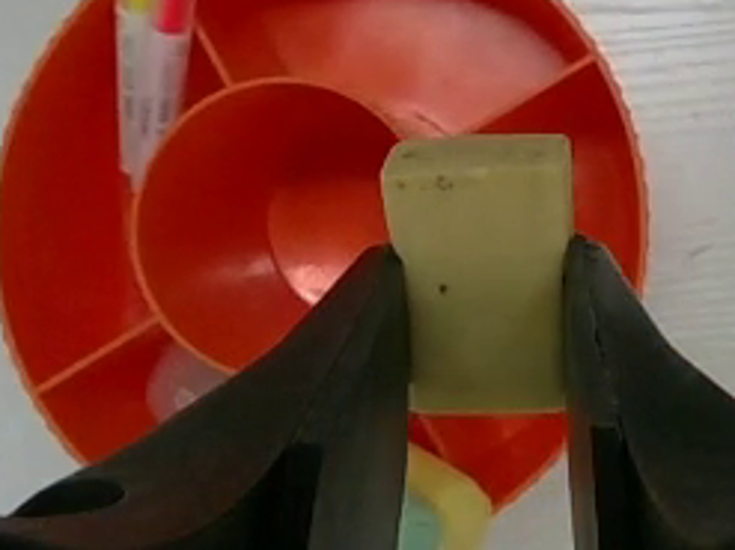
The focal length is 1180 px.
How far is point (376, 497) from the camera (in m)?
0.114
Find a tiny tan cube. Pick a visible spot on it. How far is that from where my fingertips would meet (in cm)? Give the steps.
Where the fingertips would meet: at (490, 270), depth ≈ 14.9 cm
Tiny tan cube: at (477, 206), depth ≈ 14.6 cm
Ahead = object depth - fingertip depth = 14.6 - 14.9 = -0.3 cm
Right of the fingertips ≈ -0.2 cm
Down from the fingertips ≈ -0.8 cm
Straight-line distance = sqrt(ahead^2 + right^2 + down^2) = sqrt((-0.3)^2 + (-0.2)^2 + (-0.8)^2) = 0.9 cm
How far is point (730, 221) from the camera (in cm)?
34.9
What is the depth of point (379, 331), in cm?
11.6
